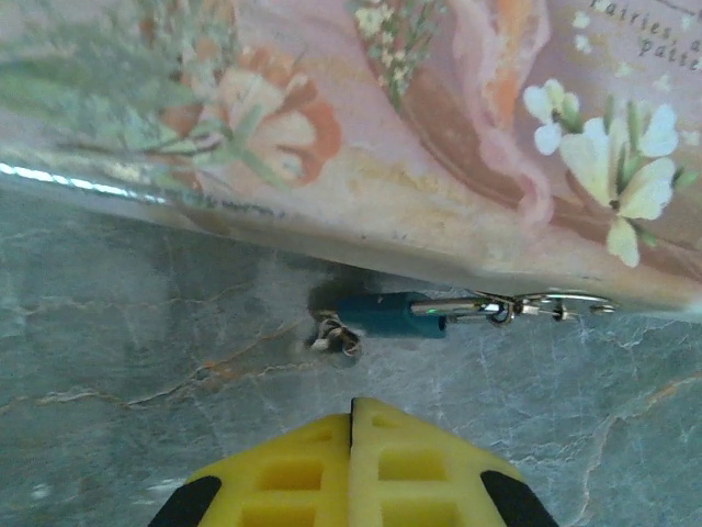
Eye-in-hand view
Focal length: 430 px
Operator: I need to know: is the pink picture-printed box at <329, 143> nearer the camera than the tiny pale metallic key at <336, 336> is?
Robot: yes
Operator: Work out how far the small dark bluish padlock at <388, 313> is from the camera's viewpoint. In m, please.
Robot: around 0.122 m
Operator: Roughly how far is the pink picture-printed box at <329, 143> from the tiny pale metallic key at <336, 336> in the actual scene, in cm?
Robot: around 9.9 cm
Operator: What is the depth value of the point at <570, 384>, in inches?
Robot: around 7.1 in
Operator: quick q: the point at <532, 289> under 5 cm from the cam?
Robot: no
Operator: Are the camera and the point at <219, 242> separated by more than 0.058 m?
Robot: yes
